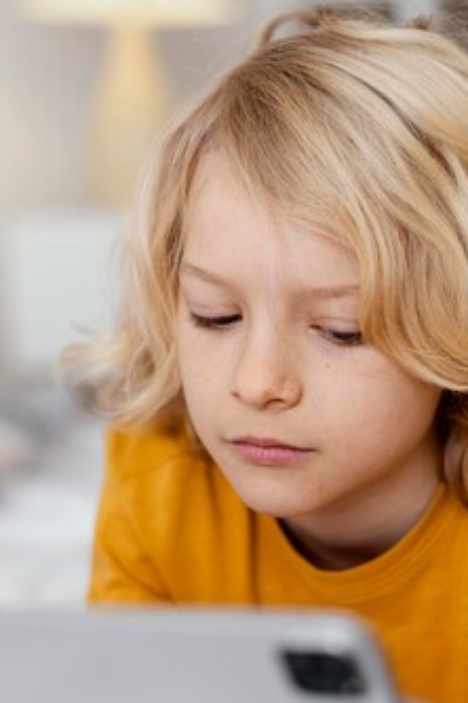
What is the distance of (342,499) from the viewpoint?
1.03 m

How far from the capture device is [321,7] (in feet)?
3.62

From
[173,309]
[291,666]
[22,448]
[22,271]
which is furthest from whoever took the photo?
[22,271]

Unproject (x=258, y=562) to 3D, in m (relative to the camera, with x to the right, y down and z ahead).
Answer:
(0.02, 0.14, 1.10)

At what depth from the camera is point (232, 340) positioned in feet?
3.02

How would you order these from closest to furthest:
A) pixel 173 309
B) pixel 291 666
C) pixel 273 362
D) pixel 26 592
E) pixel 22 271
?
pixel 291 666
pixel 273 362
pixel 173 309
pixel 26 592
pixel 22 271

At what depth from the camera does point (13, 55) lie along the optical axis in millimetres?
3357

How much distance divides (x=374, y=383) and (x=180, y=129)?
0.21 m

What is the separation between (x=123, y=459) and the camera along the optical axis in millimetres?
1148

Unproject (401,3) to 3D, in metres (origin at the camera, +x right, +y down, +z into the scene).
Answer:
(0.35, -0.72, 3.60)

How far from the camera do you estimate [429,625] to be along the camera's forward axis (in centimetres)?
103

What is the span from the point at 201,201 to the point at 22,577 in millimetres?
705

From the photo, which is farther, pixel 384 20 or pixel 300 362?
pixel 384 20

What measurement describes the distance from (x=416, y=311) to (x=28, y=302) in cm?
204

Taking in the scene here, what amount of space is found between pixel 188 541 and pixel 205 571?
0.07 ft

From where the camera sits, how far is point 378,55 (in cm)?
97

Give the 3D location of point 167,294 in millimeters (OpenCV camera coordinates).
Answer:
(-41, -35, 1065)

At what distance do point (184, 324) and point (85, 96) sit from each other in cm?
264

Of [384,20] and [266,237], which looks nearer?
[266,237]

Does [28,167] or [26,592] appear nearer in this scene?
[26,592]

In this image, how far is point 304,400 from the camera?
904mm

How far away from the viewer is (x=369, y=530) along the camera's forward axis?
3.48ft

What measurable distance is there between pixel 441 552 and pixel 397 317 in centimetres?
18
